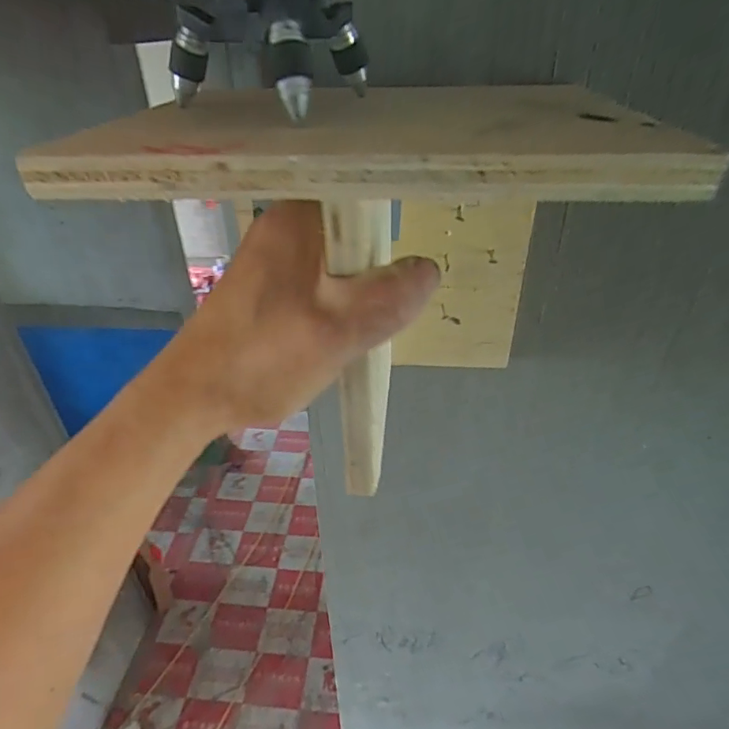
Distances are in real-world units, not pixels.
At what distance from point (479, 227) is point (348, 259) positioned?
7.05 inches

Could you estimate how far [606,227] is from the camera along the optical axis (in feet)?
1.095

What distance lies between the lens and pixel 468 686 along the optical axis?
2.425 feet

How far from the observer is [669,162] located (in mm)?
146

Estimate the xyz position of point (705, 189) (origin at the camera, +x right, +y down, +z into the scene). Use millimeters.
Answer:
(102, -52, 148)

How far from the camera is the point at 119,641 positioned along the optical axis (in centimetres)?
198.9

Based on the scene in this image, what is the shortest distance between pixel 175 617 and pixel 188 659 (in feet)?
0.760

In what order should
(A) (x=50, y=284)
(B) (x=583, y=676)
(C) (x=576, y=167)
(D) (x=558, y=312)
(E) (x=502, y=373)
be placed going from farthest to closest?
(A) (x=50, y=284) > (B) (x=583, y=676) > (E) (x=502, y=373) > (D) (x=558, y=312) > (C) (x=576, y=167)

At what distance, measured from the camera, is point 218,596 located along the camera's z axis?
7.841ft

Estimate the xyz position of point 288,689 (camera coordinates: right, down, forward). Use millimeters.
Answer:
(-315, 1342, 2038)

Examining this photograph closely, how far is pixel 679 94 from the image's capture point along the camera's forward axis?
0.283 meters

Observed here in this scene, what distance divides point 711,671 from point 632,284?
0.615 meters

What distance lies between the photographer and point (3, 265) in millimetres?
2173

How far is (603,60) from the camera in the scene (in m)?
0.281

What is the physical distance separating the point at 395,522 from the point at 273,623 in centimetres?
205.4

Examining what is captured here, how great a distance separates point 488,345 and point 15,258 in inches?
97.56

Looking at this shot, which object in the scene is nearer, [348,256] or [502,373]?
[348,256]

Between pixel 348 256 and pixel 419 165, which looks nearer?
pixel 419 165

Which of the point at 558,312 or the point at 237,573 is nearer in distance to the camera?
the point at 558,312

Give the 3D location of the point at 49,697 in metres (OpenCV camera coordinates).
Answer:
(-0.124, 0.131, 0.194)

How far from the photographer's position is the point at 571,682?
0.700 m

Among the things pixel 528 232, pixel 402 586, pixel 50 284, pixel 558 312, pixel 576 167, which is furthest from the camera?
pixel 50 284

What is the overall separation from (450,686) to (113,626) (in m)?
1.749
